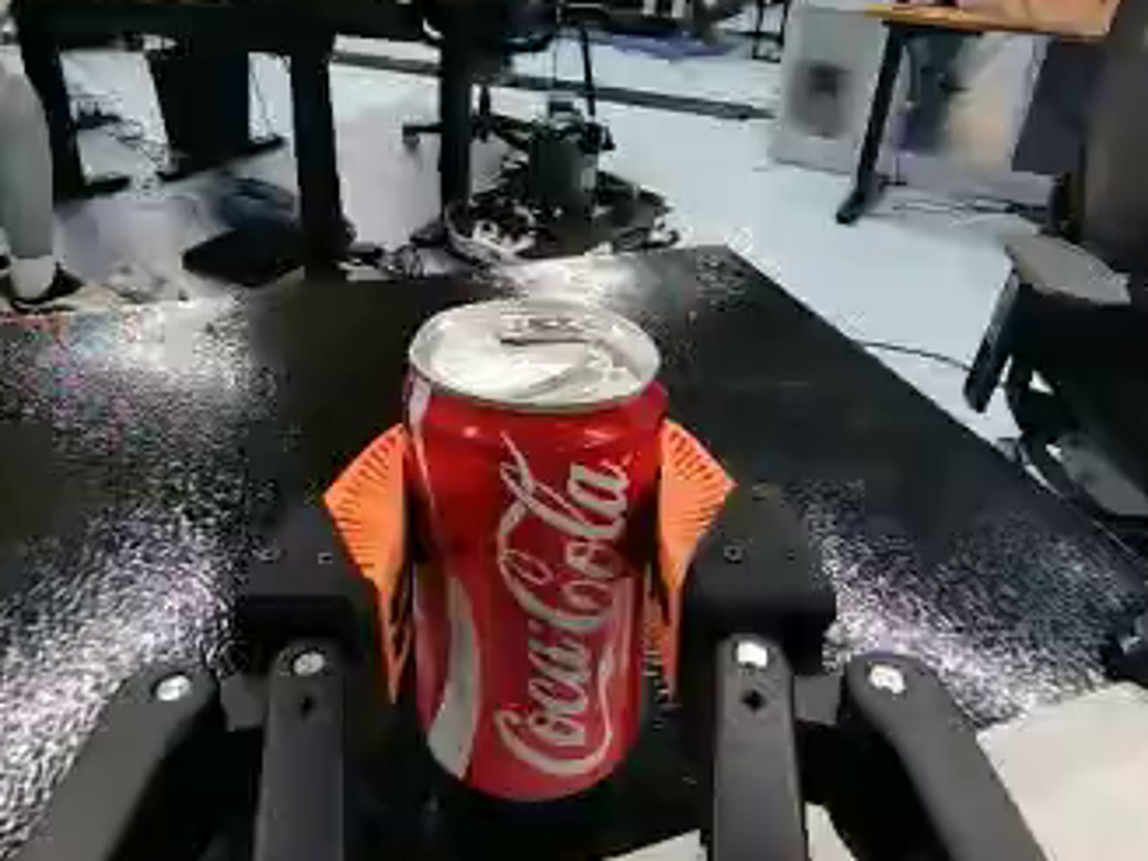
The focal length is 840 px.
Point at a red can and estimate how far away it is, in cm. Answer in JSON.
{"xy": [537, 397], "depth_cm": 16.5}
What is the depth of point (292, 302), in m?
0.457
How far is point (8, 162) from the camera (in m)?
1.713
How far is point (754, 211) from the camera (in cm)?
301.1
